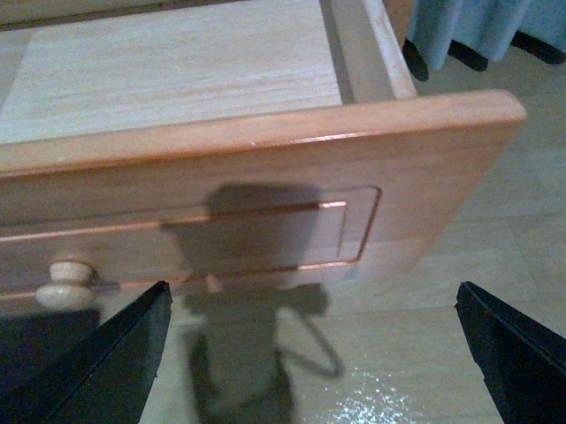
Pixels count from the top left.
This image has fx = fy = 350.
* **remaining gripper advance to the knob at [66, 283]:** 4.9 cm
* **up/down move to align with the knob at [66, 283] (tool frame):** 3.9 cm down
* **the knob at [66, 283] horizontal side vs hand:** left
